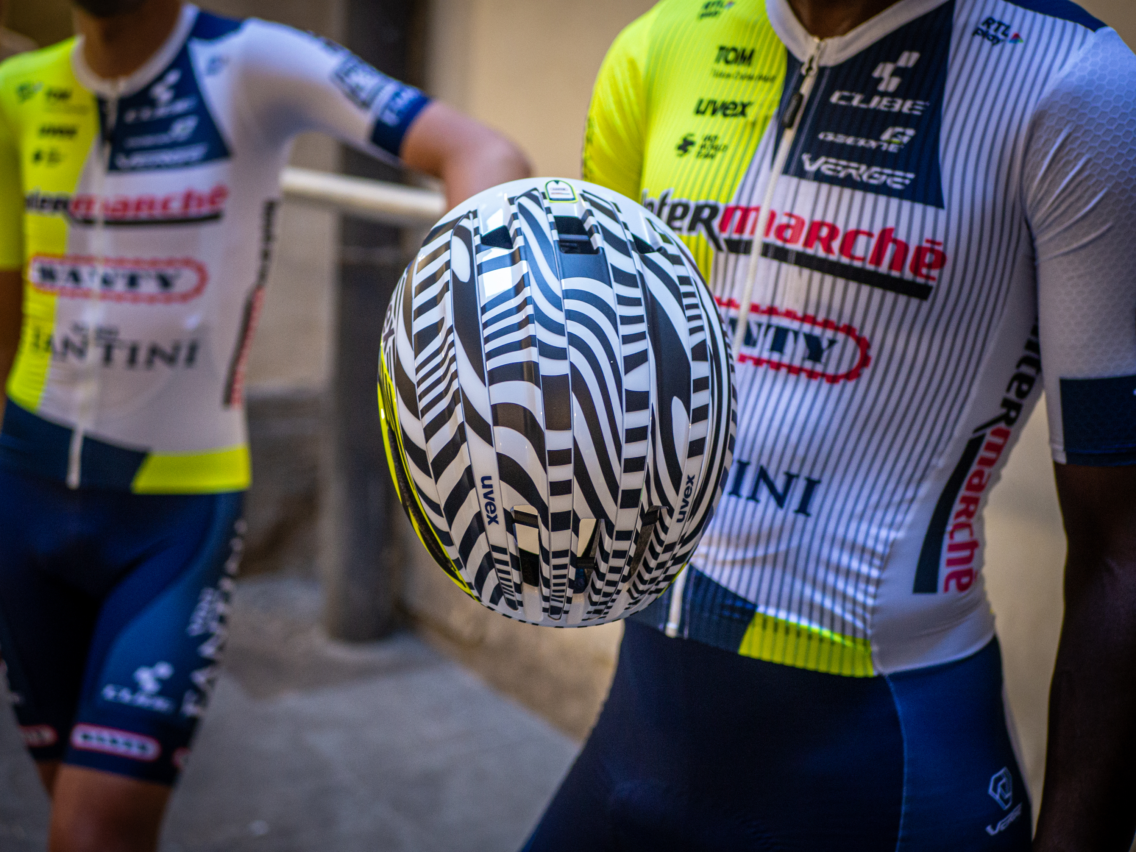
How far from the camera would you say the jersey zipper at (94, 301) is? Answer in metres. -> 1.52 metres
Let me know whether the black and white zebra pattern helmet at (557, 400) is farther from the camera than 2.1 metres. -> no
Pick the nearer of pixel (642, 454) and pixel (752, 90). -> pixel (642, 454)
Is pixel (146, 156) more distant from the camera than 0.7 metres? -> yes
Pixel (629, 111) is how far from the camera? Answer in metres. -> 1.24 metres
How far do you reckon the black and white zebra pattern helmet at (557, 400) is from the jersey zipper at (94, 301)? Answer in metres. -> 0.71 metres
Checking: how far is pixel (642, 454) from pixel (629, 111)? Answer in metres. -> 0.35 metres
